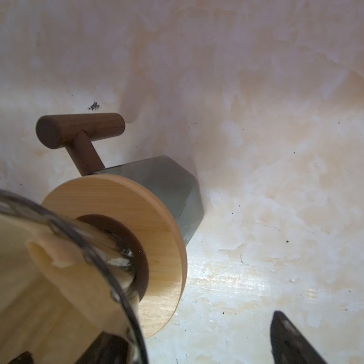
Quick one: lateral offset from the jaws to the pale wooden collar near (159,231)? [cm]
1.9 cm left

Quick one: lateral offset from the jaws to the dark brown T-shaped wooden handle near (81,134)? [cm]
7.9 cm left

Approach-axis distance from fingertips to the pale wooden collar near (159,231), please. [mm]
about 43 mm

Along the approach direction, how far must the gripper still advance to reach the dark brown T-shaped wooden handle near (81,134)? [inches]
about 4.0 in

